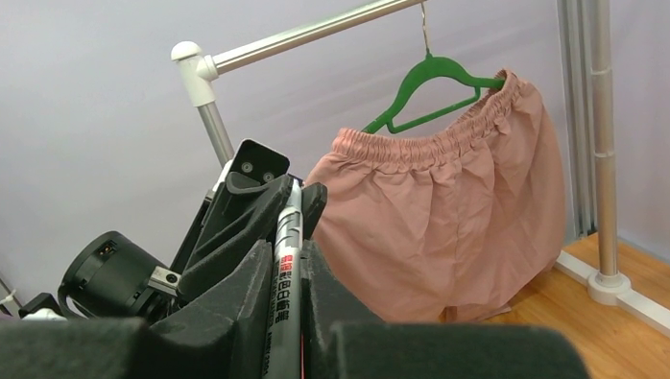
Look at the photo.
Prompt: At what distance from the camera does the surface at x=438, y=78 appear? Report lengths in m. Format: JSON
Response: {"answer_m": 0.51}

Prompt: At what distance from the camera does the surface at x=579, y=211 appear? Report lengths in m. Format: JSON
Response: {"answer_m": 0.86}

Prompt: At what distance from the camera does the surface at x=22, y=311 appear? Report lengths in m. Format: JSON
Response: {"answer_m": 0.42}

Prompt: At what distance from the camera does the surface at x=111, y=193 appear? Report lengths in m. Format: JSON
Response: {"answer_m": 0.61}

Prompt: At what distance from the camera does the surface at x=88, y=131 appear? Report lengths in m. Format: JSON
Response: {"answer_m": 0.58}

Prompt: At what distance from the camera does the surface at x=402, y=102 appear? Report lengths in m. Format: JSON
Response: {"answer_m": 0.47}

